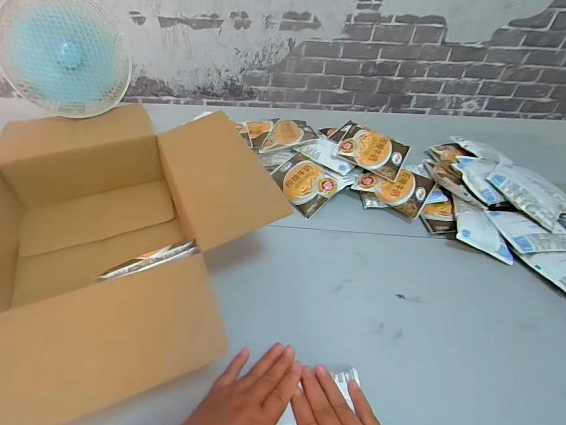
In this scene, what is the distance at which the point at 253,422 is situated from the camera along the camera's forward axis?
327 mm

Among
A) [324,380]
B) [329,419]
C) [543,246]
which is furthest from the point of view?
[543,246]

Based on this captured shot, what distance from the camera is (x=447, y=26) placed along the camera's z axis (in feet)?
3.25

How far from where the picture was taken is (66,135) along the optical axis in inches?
21.67

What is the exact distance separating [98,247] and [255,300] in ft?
0.95

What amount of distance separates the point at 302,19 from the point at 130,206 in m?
0.74

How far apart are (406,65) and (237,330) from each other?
38.10 inches

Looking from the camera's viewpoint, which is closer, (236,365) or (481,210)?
(236,365)

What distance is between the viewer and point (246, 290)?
1.793 ft

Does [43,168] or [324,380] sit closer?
[324,380]

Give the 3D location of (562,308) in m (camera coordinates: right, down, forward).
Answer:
(0.435, 0.151, 0.553)

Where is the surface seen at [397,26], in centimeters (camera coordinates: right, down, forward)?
(32.8, -54.6, 98.1)

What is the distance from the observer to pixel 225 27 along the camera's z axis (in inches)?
36.65

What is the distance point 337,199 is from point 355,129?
16.2 centimetres

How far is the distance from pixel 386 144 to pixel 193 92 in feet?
2.27

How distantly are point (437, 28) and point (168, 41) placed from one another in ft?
2.62

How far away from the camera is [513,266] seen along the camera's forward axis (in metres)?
0.60

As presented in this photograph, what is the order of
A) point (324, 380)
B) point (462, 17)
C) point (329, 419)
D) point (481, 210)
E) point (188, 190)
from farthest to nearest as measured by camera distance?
point (462, 17) → point (481, 210) → point (188, 190) → point (324, 380) → point (329, 419)

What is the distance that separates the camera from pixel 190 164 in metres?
0.51

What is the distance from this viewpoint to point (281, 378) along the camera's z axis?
1.227ft

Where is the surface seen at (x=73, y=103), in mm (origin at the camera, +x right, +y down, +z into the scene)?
(-424, -220, 604)

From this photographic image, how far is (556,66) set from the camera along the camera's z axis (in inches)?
43.74

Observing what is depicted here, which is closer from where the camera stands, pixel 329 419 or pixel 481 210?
pixel 329 419
